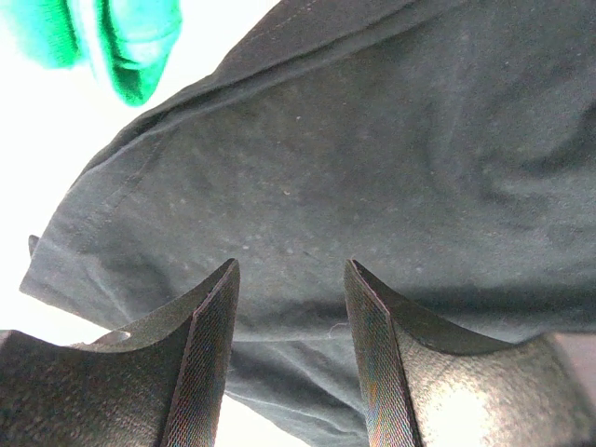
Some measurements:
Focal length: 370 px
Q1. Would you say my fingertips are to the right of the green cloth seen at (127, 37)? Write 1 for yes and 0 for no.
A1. 1

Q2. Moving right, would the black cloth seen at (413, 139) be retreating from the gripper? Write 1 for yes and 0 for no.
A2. 1

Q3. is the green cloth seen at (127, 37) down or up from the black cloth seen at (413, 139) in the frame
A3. Up.

